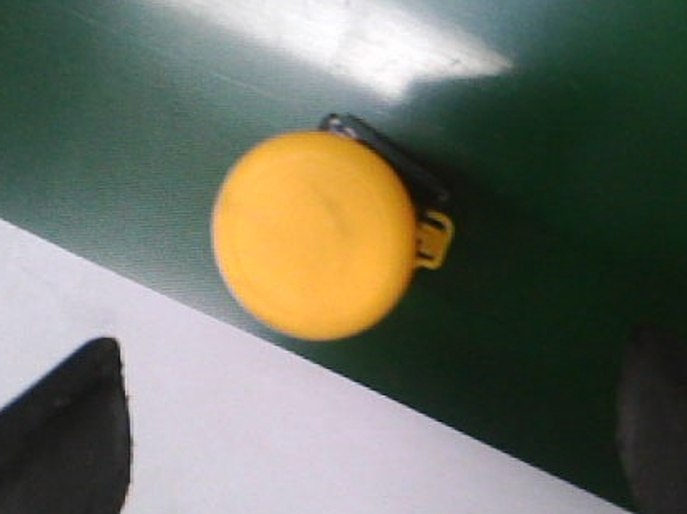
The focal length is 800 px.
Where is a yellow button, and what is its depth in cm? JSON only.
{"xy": [315, 216], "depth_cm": 15.7}
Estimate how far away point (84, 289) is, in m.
0.301
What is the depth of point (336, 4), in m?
0.215
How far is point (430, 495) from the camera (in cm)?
29.1
